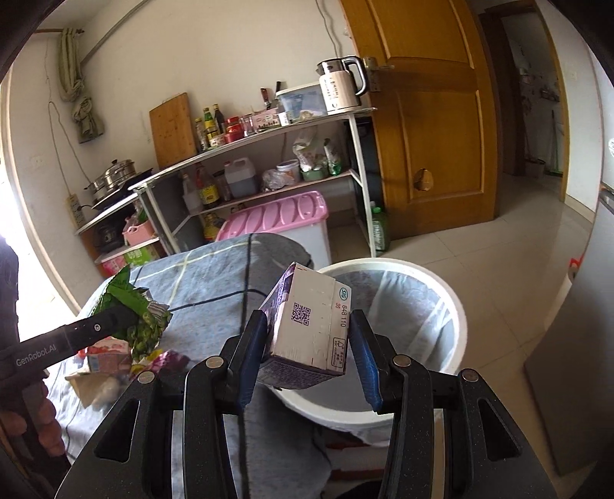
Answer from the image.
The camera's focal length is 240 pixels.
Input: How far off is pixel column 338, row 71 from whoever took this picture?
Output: Roughly 68.5 cm
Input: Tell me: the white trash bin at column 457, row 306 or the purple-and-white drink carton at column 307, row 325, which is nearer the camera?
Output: The purple-and-white drink carton
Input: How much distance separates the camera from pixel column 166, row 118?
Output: Roughly 109.4 cm
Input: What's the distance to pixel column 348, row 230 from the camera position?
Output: Roughly 145.8 cm
